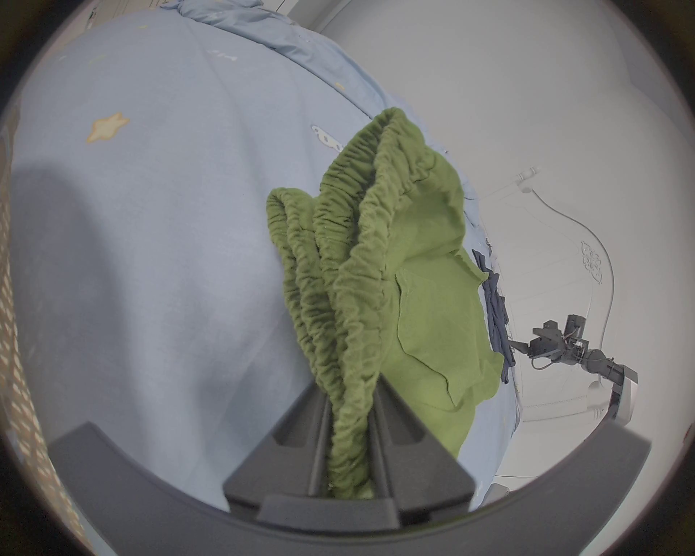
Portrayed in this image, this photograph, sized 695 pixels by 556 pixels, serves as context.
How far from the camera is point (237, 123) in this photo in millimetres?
119

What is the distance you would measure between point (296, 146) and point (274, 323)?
0.169 meters

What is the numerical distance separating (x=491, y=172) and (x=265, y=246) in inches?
65.80

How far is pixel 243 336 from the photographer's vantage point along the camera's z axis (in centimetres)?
8.7

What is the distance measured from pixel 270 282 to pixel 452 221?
0.500ft

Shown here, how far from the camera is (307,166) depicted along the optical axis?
160 millimetres

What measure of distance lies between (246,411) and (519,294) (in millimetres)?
1183

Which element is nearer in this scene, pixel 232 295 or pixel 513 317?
pixel 232 295

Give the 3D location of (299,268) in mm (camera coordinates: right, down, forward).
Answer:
(-24, -5, 92)

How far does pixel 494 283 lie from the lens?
1.781 feet

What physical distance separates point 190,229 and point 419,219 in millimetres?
152

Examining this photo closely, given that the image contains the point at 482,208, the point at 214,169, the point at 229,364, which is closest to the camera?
the point at 229,364

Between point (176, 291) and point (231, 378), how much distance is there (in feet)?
0.164

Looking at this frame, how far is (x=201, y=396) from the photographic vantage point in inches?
2.50

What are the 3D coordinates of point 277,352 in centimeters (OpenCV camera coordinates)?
(-3.9, 4.1, 9.6)

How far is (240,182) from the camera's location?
0.109 meters

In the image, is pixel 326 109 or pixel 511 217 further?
pixel 511 217

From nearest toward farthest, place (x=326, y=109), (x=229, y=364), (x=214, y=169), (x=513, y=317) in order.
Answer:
(x=229, y=364) < (x=214, y=169) < (x=326, y=109) < (x=513, y=317)

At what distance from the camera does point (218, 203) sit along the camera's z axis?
0.096m

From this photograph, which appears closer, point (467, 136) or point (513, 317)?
point (513, 317)

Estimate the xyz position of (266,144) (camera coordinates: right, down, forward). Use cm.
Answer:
(-7.1, -11.8, 13.5)

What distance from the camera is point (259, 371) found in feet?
0.283

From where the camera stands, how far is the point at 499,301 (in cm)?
53.6
